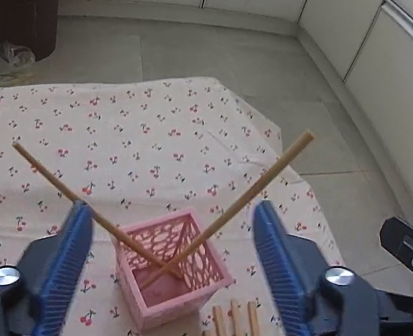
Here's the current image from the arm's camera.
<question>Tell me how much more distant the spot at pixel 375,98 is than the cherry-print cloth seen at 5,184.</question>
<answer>Something like 0.538 m.</answer>
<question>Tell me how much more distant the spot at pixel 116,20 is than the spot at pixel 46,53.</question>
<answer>Something like 0.207 m.</answer>
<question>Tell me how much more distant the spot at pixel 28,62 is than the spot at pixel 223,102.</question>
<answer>Something like 0.254 m.</answer>
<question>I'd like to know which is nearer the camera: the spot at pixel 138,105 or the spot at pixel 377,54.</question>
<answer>The spot at pixel 138,105 sits closer.</answer>
